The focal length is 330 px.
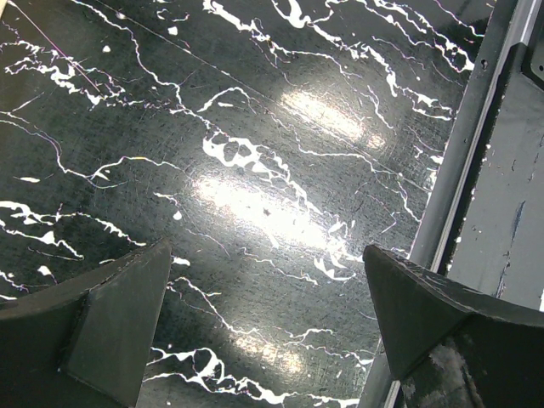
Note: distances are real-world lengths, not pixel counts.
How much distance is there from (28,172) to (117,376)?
17.8 centimetres

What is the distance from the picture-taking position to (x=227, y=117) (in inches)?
9.94

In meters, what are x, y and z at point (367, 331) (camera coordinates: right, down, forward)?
(0.080, 0.105, 0.280)

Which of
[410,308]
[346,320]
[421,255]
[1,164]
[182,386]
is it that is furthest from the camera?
[421,255]

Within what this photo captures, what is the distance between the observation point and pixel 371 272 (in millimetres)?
141

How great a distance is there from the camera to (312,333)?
0.265 metres

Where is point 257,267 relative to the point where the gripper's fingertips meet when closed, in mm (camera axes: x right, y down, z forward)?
(-10, 27, 105)

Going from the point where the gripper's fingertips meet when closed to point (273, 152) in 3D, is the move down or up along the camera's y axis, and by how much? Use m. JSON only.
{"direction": "up", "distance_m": 0.062}

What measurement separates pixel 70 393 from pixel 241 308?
0.586 feet

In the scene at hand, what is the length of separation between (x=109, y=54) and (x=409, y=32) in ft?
0.852

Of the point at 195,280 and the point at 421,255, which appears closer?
the point at 195,280

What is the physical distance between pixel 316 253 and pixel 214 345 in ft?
0.343

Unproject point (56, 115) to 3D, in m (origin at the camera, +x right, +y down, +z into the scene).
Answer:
(-0.145, -0.061, 0.219)

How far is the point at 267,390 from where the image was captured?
252 millimetres

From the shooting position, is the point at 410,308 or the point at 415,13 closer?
the point at 410,308

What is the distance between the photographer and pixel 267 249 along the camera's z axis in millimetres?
257

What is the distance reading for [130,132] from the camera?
232 millimetres

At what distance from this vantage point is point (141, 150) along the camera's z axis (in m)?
0.234

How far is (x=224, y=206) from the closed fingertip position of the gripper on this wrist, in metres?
0.107

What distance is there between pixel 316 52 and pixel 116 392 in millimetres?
271

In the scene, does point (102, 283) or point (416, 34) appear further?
point (416, 34)

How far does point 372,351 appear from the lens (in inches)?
11.04

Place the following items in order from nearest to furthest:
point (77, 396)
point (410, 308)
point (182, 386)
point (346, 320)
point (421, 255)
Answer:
1. point (77, 396)
2. point (410, 308)
3. point (182, 386)
4. point (346, 320)
5. point (421, 255)

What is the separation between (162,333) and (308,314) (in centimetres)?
11.1

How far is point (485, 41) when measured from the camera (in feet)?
1.100

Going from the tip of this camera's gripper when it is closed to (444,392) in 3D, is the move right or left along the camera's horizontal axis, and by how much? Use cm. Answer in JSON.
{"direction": "right", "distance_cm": 4.5}

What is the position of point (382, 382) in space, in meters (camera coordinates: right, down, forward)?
(0.093, 0.150, 0.282)
